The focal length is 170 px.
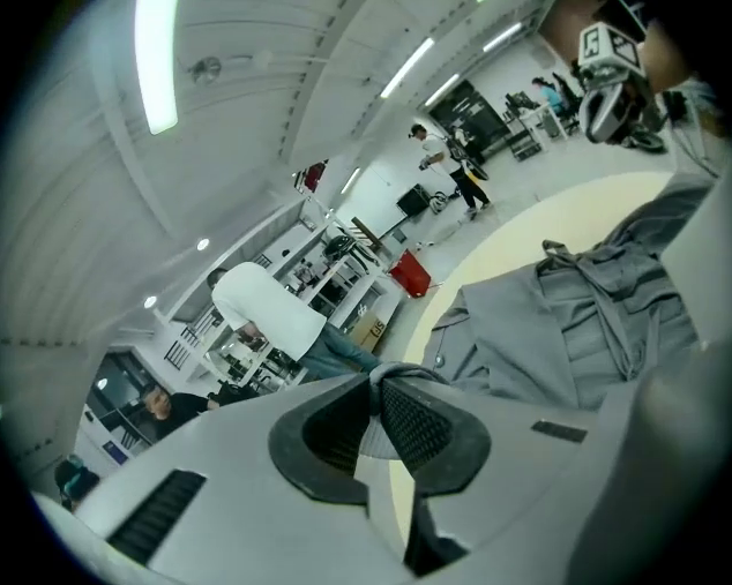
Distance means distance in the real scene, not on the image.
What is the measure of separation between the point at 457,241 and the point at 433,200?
8.334ft

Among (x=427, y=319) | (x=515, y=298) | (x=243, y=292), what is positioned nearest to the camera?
(x=515, y=298)

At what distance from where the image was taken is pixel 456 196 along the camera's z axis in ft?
13.37

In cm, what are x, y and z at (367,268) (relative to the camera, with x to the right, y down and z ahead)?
(1.9, -27.6, 196.5)

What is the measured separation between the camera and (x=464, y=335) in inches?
14.25

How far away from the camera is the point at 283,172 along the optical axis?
86.50 inches

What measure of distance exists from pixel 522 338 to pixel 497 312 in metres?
0.09

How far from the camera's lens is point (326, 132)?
2412 millimetres

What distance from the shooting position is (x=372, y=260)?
2.03 metres

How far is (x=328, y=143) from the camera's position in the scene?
109.21 inches

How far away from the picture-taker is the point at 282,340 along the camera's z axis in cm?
104.8

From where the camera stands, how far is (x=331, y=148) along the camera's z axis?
287.6 centimetres

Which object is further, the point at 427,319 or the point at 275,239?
the point at 275,239

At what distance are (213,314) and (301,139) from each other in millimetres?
2768

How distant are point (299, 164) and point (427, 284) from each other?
2.81 m

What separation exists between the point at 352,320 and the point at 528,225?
1.62 m

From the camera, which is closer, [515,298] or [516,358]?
[516,358]

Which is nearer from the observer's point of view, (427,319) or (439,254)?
(427,319)

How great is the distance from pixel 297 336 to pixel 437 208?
15.453ft

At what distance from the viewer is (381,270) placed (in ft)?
7.04

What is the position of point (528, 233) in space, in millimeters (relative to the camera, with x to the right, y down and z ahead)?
(499, -182, 403)

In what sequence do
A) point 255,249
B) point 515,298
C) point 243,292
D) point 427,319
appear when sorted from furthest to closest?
point 255,249 → point 243,292 → point 427,319 → point 515,298

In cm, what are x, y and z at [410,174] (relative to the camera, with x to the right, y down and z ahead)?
(127.5, -342.8, 440.8)
